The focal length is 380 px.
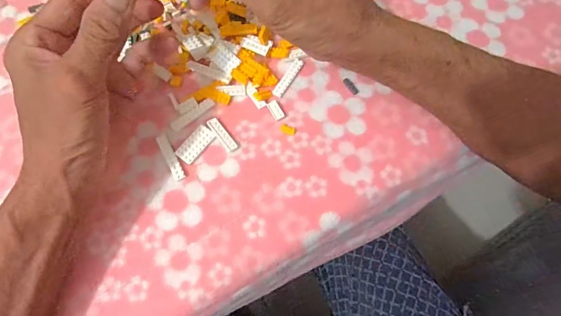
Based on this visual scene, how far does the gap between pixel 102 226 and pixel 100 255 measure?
2.0 cm

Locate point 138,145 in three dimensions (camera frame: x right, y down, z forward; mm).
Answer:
(-113, -10, 295)

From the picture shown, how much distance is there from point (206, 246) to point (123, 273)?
0.060 m

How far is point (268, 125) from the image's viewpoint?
0.994 feet

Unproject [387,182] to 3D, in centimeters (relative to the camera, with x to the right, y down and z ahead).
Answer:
(8.0, 1.8, 29.2)

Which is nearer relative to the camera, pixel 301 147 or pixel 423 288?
pixel 301 147

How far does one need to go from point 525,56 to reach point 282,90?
21.0cm

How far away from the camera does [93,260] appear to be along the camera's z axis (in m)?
0.265

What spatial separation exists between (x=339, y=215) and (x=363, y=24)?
13.7cm

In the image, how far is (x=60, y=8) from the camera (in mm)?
218

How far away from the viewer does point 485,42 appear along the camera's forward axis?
330mm

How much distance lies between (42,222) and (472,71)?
27.6cm

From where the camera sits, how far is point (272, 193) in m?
0.284

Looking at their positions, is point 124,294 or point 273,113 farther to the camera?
point 273,113

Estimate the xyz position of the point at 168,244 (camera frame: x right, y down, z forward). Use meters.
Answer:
(-0.081, 0.061, 0.271)

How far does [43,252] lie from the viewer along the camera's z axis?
21.7cm

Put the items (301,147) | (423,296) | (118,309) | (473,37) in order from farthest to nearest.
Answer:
(423,296), (473,37), (301,147), (118,309)

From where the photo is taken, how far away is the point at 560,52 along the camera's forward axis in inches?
12.83

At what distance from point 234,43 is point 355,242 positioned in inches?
9.57

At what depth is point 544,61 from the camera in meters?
0.324

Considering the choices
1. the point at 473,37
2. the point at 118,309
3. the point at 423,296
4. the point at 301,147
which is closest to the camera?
the point at 118,309

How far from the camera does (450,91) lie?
0.841 feet

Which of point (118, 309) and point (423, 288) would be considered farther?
point (423, 288)
